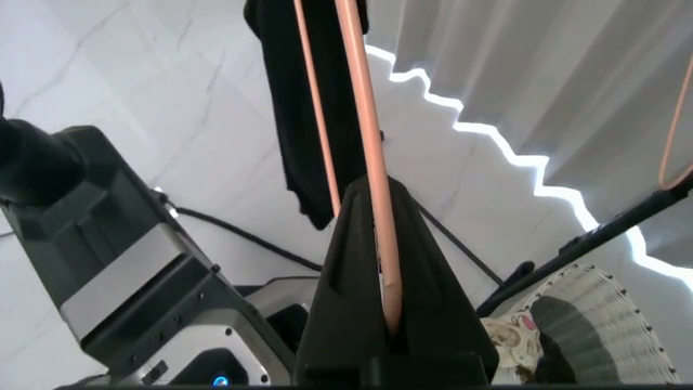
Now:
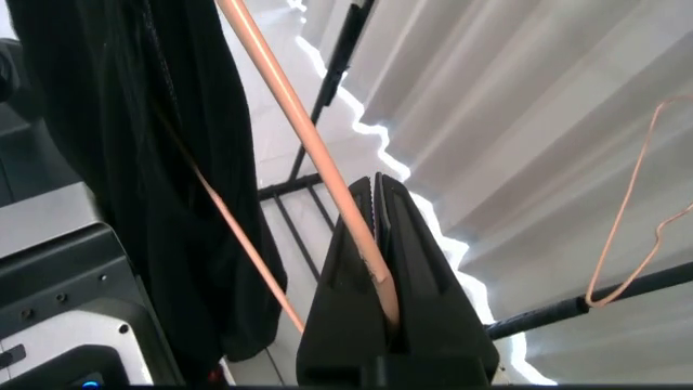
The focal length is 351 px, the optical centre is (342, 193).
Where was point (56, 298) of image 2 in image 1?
[173, 320]
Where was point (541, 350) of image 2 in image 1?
[663, 240]
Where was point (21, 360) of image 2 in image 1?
[165, 372]
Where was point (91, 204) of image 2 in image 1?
[172, 240]
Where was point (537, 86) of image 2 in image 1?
out of view
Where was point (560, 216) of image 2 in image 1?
[645, 92]
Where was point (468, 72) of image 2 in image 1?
out of view
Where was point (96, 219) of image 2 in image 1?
[180, 250]
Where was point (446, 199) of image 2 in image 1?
[509, 117]
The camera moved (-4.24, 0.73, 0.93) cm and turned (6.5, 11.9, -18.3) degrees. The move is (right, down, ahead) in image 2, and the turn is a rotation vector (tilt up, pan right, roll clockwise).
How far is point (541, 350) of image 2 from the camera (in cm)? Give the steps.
Same point in image 1: (663, 240)
Lens distortion: too large to triangulate
Depth by eye ≈ 125.3 cm
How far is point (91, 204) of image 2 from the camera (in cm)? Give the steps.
Same point in image 1: (172, 240)
Lens distortion: small
Corrected for the turn = (172, 240) rotated by (-6.5, -11.9, 18.3) degrees = (54, 212)
Parallax in x = 54 - 91 = -37 px
Pixels from centre = 54 - 342 = -288 px
Depth = (focal length * move right - pixels from centre * move ahead) / parallax = (351 * (-4.24) - (-288) * 0.93) / (-37) = (-1488.24 - (-267.84)) / (-37) = -1220.4 / (-37) = 33.0 cm
